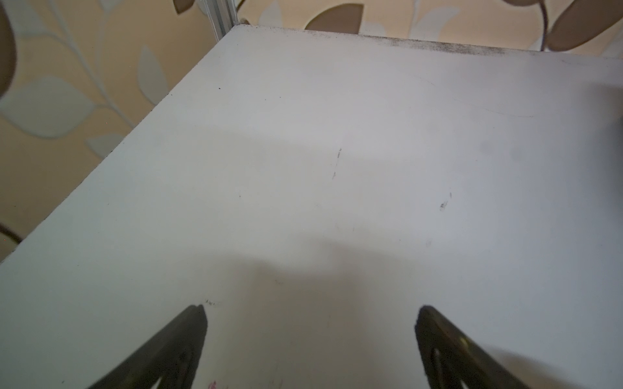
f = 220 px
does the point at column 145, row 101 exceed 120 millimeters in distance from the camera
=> Yes.
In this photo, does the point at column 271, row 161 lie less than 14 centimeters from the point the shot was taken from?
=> No.
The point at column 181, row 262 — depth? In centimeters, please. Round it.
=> Approx. 16 centimeters.
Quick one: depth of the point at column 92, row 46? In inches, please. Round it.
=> Approx. 9 inches.
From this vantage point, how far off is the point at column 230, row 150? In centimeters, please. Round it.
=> Approx. 21 centimeters.
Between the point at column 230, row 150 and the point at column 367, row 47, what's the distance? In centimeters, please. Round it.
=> Approx. 25 centimeters.
